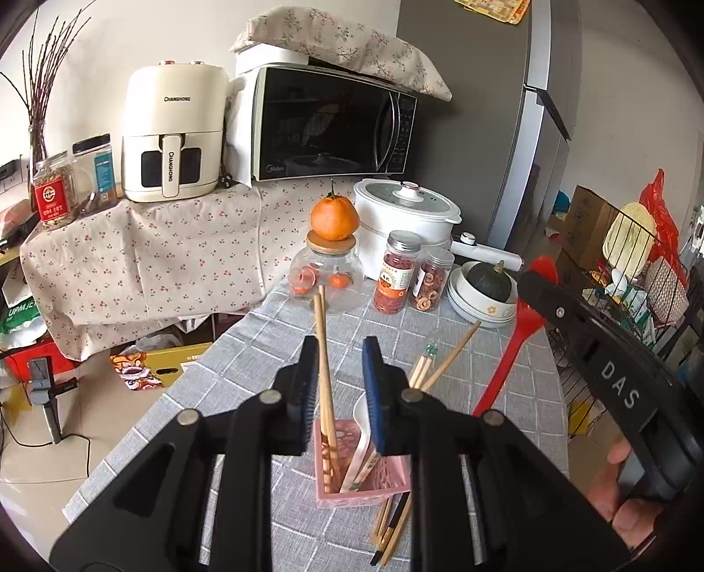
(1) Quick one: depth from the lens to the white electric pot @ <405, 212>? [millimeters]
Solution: 463 mm
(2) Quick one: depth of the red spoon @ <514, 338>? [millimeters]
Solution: 130 mm
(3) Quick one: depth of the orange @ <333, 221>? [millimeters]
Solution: 405 mm
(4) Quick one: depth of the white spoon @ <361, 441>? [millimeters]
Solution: 206 mm
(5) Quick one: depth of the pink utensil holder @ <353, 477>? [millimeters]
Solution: 206 mm
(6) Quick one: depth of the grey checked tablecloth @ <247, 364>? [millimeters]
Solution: 358 mm
